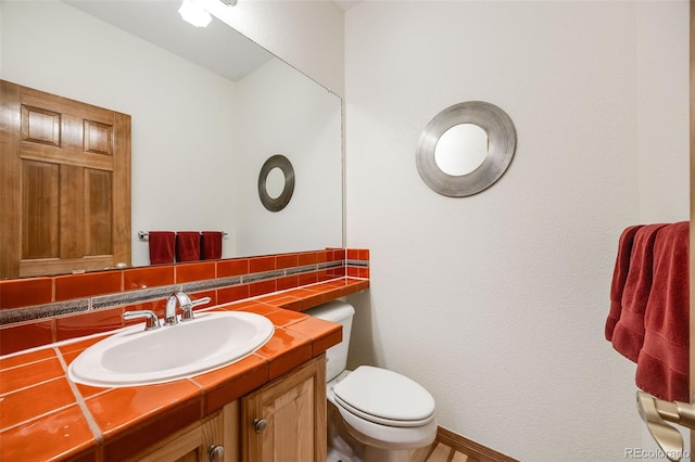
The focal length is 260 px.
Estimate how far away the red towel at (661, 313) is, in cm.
52.6
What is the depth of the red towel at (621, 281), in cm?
74.9
